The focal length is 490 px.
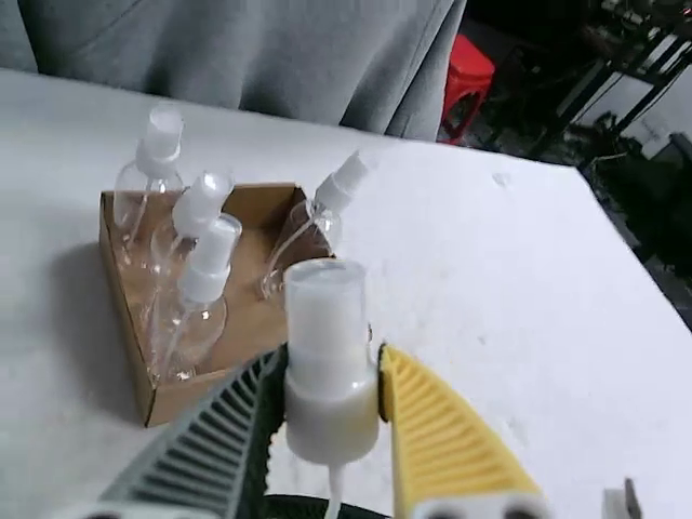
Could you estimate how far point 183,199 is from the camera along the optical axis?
0.825 ft

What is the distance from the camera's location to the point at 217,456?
8.6 cm

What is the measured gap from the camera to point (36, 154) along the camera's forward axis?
0.401 m

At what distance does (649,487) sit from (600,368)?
10.9cm

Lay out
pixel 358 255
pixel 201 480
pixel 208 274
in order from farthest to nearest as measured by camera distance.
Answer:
pixel 358 255 > pixel 208 274 > pixel 201 480

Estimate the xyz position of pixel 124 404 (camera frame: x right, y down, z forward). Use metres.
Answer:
(-0.140, 0.091, 0.310)

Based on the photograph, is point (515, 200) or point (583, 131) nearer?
point (515, 200)

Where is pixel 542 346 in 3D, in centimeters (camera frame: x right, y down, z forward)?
(18.6, 8.1, 46.6)

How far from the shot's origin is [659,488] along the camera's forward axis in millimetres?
426

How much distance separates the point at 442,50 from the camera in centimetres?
54.5

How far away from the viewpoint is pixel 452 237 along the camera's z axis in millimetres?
510

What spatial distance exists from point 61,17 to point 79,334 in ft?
0.958

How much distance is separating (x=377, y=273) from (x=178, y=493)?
1.217 ft

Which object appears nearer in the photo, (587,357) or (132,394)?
(132,394)

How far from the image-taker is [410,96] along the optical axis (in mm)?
583

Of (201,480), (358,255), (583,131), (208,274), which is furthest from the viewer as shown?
(583,131)

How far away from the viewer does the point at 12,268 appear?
1.115 ft

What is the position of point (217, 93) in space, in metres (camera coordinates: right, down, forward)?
(-0.134, -0.174, 0.508)

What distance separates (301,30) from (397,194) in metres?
0.190

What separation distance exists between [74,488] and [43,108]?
32.5cm

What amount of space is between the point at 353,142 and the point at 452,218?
0.460 ft

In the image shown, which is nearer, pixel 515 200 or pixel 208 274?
pixel 208 274

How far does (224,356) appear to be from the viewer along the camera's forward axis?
1.138 feet
